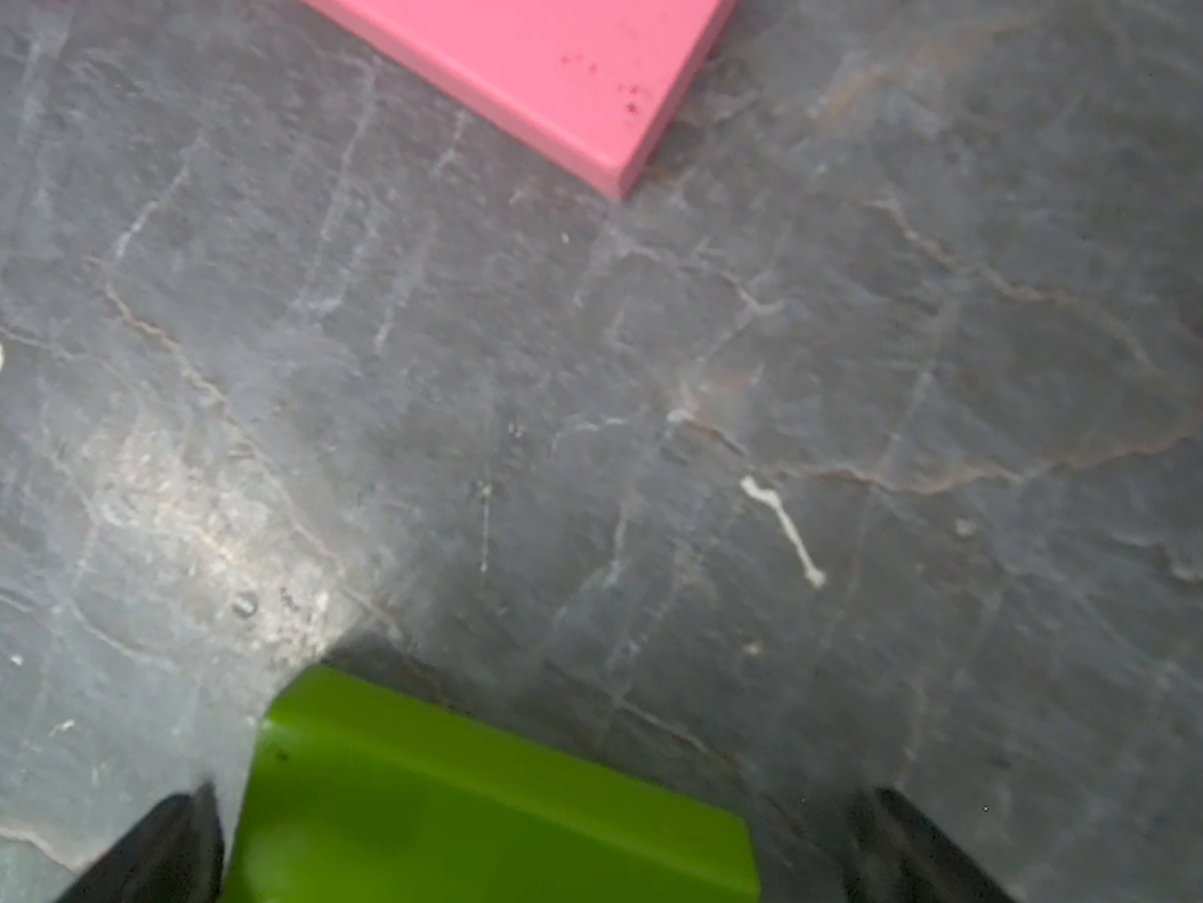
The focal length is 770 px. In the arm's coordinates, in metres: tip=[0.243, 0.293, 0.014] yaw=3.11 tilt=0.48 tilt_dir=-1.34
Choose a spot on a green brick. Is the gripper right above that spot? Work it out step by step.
Green brick: pixel (492, 886)
Going straight down, the gripper lands at: (536, 831)
Gap right in the picture ≈ -0.004 m
Gap up in the picture ≈ -0.002 m
Picture right, in the arm's axes = (cos(yaw), sin(yaw)) = (cos(3.11), sin(3.11)) = (-1.000, 0.032)
Picture up, in the arm's axes = (-sin(yaw), cos(yaw)) = (-0.032, -1.000)
Move = gap right · picture right + gap up · picture up = -0.004 · (-1.000, 0.032) + (-0.002) · (-0.032, -1.000) = (0.004, 0.002) m
Target = tip + move = (0.243, 0.293) + (0.004, 0.002) = (0.247, 0.295) m
Distance to move = √(0.004² + 0.002²) = 0.004 m
Lined up (within 0.02 m)? 0.004 < 0.02, so yes
